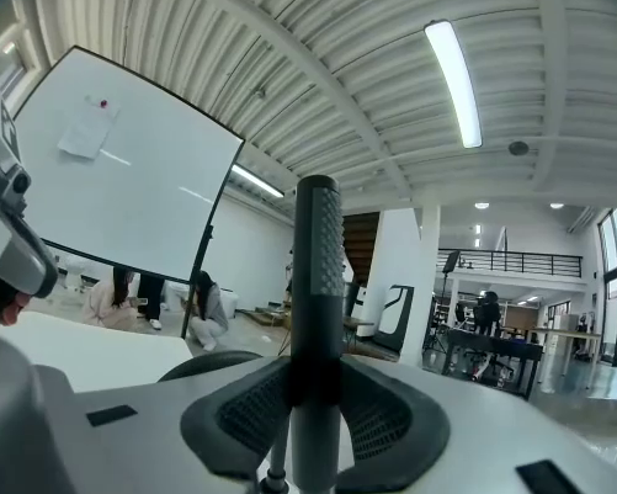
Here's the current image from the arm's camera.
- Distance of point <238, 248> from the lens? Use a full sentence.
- Point <238, 248> has a depth from the camera of 4.42 m.
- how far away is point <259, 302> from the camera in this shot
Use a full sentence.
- Along the camera's viewing axis, point <259, 302> is 4.70 m out.
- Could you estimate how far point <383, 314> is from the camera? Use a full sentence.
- The photo places point <383, 314> at a depth of 2.93 m.
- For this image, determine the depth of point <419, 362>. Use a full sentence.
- The scene depth at point <419, 362> is 1.86 m.
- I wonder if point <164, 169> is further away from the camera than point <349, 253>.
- No.
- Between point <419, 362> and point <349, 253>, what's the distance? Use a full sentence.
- From point <419, 362> to point <349, 253> it is 3.44 m.
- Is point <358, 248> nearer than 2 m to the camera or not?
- No.
